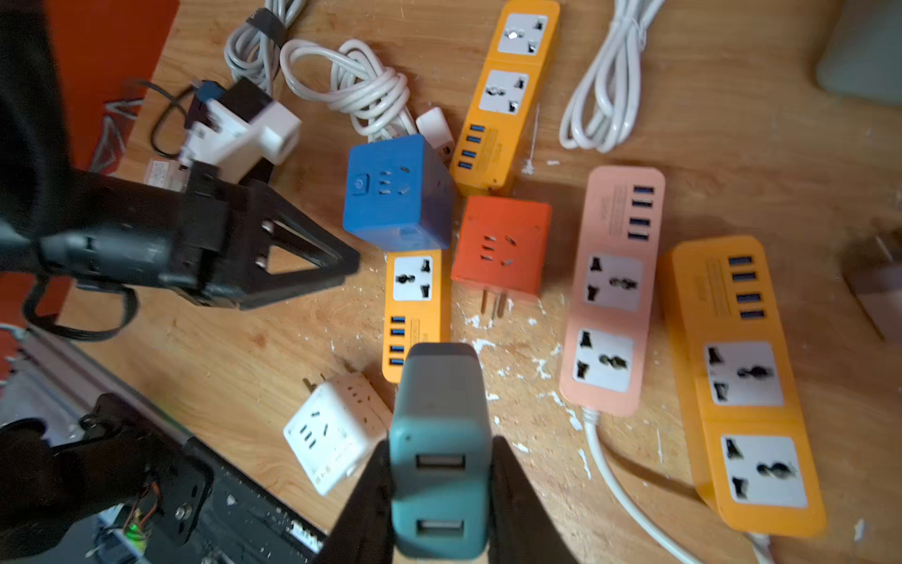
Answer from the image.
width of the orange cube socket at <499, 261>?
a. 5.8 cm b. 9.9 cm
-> a.
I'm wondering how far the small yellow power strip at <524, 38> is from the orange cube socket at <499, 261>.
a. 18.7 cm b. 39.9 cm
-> a.
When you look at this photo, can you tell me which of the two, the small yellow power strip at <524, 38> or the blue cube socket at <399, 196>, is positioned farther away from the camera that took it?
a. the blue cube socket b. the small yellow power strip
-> b.
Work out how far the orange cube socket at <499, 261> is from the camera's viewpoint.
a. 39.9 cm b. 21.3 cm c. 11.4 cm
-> b.
